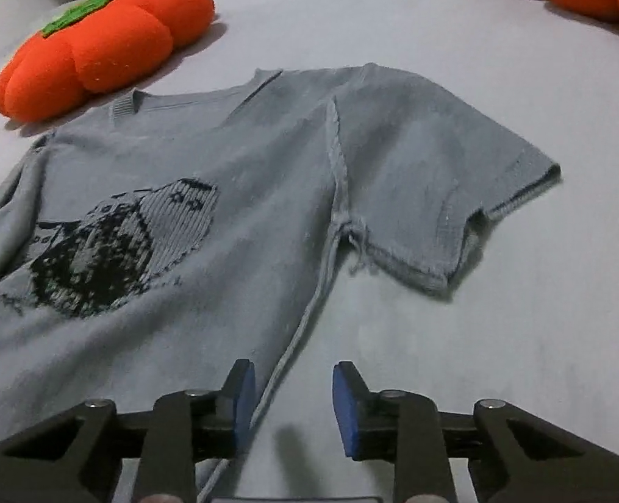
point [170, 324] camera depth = 22.3 centimeters
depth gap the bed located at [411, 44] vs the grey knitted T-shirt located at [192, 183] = 14.5 centimeters
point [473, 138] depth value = 28.8 centimeters
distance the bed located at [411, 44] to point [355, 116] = 18.3 centimeters
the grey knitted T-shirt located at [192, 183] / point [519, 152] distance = 21.2 centimeters
